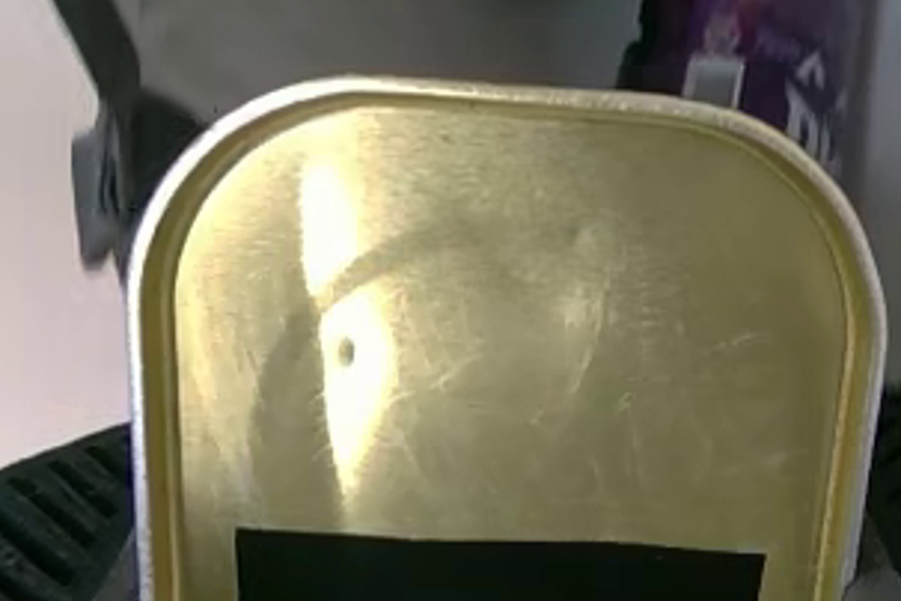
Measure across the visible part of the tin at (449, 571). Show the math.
Real size ≈ 5.5 cm
Edges: (144, 571), (848, 571)
Apparent size = 848 − 144 = 704 px
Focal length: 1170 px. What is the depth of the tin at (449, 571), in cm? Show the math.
Distance = focal length × real size ÷ apparent size = 1170 × 5.5 ÷ 704 = 9.1 cm
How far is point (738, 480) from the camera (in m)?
0.092
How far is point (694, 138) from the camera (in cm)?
8.8
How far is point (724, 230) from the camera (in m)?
0.089
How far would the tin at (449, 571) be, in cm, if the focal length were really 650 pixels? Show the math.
Distance = focal length × real size ÷ apparent size = 650 × 5.5 ÷ 704 = 5.1 cm
